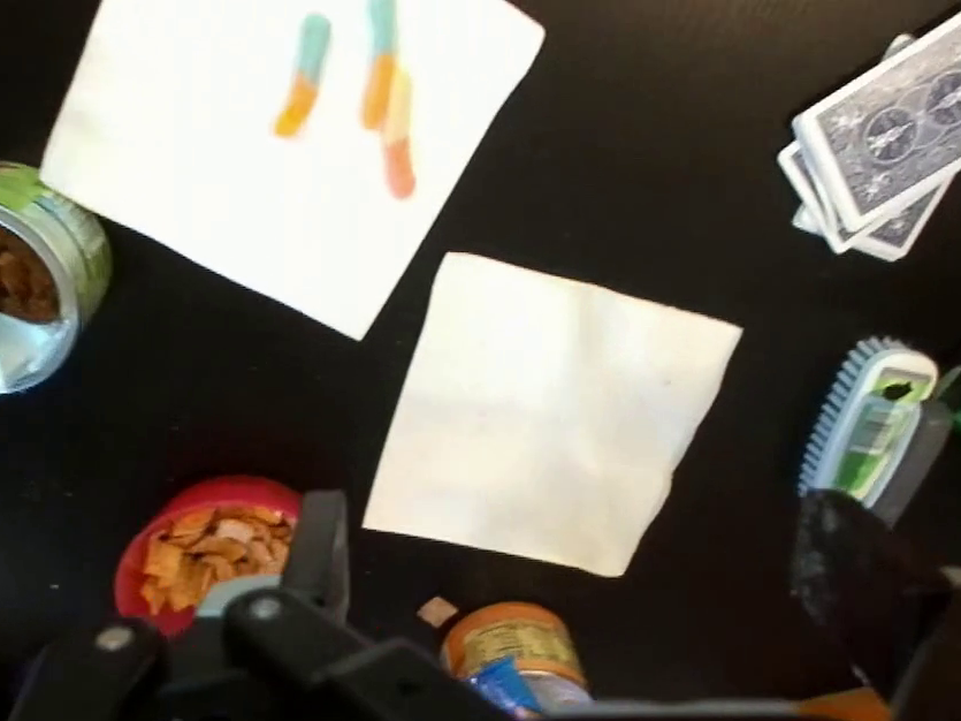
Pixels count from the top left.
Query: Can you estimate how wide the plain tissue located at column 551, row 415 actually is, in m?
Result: About 0.168 metres
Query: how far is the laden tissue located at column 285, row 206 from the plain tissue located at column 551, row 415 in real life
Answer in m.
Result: About 0.180 metres
